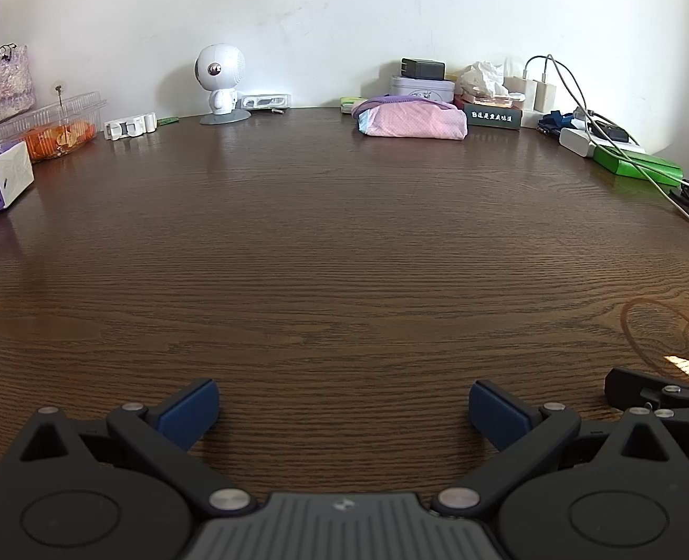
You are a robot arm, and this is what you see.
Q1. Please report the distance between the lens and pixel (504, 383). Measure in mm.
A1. I'd say 161 mm.

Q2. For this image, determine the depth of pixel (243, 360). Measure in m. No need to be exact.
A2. I'd estimate 0.17 m.

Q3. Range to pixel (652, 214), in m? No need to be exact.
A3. I'd say 0.33 m.

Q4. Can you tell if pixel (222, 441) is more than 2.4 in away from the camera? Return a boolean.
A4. True

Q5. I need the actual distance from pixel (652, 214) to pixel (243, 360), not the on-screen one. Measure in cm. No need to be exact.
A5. 42 cm

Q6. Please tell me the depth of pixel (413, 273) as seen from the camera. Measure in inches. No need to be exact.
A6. I'd estimate 9 in.

